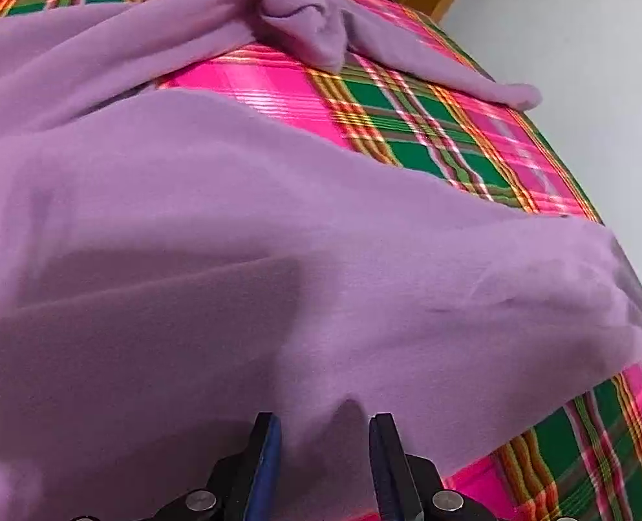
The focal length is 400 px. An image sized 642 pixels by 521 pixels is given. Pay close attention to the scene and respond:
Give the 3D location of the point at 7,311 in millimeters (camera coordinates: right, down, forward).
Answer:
(-96, 11, 93)

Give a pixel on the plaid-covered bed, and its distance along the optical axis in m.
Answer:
(415, 130), 0.276 m

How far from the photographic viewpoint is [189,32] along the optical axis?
19.7 cm

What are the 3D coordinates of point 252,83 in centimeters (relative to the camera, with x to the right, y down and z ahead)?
(-4.3, -11.4, 23.4)

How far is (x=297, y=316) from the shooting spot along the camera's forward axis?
0.13 m

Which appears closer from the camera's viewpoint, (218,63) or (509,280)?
(509,280)

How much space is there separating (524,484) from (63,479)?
0.18m

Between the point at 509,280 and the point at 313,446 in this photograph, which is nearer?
the point at 313,446

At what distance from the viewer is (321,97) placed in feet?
0.83

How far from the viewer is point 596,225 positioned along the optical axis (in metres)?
0.31

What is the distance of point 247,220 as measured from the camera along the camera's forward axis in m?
0.14

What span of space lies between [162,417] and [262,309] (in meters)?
0.05

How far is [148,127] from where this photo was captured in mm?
148

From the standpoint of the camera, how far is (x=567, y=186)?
370 millimetres

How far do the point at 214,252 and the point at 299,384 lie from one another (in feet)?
0.17

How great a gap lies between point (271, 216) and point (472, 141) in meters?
0.23

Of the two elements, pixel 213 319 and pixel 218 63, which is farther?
pixel 218 63

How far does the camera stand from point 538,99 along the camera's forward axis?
0.42 meters
